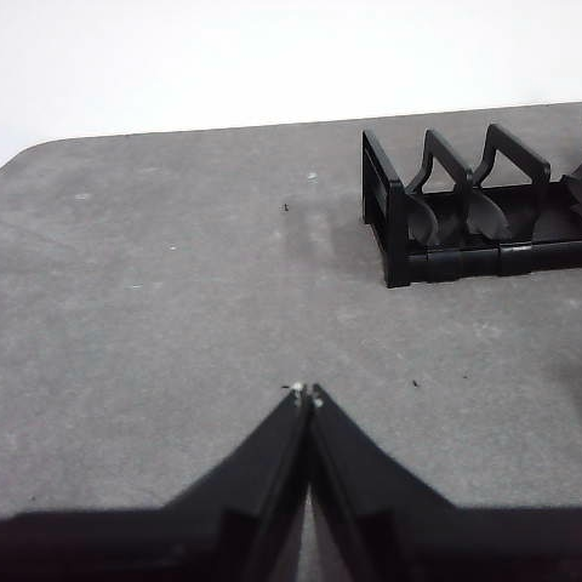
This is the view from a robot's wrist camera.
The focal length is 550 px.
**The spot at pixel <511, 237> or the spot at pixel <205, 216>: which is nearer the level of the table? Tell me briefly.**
The spot at pixel <205, 216> is lower.

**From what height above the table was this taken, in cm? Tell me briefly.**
The camera is at 21.7 centimetres.

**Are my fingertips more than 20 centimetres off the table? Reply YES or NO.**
NO

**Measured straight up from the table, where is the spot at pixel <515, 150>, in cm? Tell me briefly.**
It's 7.3 centimetres up.

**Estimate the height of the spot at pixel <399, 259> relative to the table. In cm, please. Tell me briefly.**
It's 2.0 centimetres up.

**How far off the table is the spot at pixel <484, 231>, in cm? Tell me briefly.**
It's 1.7 centimetres up.

